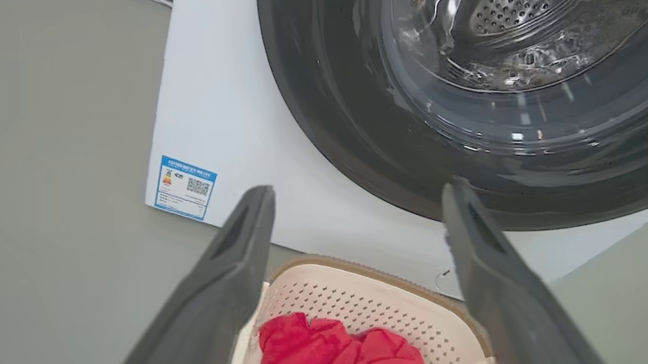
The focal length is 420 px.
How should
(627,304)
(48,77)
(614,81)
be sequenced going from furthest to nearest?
1. (627,304)
2. (48,77)
3. (614,81)

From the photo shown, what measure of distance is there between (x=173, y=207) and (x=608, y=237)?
609 millimetres

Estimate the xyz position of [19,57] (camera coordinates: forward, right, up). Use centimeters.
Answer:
(72.7, -51.2, 21.0)

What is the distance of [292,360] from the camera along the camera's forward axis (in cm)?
53.1

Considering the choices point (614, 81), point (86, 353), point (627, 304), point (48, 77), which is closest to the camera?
point (614, 81)

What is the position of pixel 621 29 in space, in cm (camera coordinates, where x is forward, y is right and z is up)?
(37.9, 29.3, 14.9)

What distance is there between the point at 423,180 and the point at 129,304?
1.265ft

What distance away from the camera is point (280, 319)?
569 mm

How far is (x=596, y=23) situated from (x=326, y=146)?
29.7 centimetres

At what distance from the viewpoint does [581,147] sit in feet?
1.417

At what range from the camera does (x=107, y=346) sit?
0.520 m

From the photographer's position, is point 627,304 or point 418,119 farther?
point 627,304

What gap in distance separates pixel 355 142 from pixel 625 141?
0.283 meters

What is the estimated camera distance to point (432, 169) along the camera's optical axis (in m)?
0.463

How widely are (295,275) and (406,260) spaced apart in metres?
0.202

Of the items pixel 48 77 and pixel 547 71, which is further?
pixel 48 77

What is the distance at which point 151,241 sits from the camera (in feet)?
2.012

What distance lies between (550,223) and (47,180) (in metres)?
0.660

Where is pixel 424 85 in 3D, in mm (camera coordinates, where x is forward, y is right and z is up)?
(425, 102, 99)

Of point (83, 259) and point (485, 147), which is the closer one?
point (485, 147)

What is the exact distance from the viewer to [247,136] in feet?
1.630

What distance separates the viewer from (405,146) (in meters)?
0.448

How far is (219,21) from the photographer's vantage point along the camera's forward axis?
381mm
